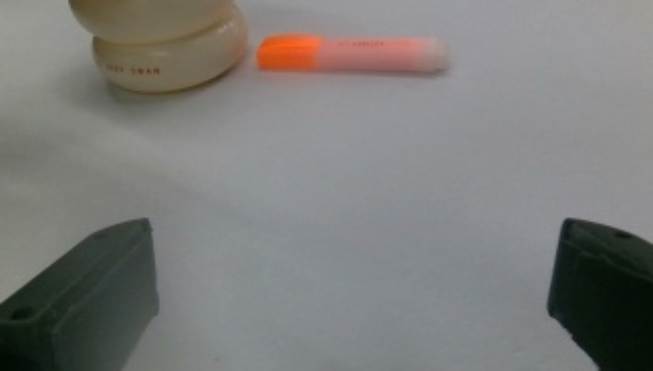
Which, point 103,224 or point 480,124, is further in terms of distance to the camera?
point 480,124

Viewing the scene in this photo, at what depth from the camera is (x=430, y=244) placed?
0.172 m

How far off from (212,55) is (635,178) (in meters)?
0.230

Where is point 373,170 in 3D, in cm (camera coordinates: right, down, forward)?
(2.2, -0.7, 20.8)

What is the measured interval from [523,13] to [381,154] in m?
0.192

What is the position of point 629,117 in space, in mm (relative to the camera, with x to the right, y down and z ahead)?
(151, -33, 224)

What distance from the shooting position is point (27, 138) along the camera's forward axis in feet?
0.830

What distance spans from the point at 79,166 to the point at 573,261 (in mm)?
231

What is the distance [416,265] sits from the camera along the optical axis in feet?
0.543

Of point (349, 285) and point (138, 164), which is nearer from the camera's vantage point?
point (349, 285)

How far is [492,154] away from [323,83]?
0.368ft

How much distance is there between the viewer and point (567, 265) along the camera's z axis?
0.082 metres

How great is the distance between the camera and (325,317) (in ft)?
0.495

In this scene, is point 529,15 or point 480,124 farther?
point 529,15

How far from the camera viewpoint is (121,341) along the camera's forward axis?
7.4cm

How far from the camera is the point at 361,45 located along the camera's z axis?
274 millimetres

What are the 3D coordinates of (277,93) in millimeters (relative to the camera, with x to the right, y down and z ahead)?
(-30, -55, 267)

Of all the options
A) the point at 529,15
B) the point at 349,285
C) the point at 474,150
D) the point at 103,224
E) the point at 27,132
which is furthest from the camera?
the point at 529,15

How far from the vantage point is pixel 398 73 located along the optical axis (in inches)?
10.70

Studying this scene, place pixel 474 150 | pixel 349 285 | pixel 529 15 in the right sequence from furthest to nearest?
pixel 529 15 > pixel 474 150 > pixel 349 285

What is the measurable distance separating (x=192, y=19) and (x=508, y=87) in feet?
0.604

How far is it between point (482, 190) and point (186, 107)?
0.573 feet

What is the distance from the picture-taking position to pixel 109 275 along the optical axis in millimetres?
69
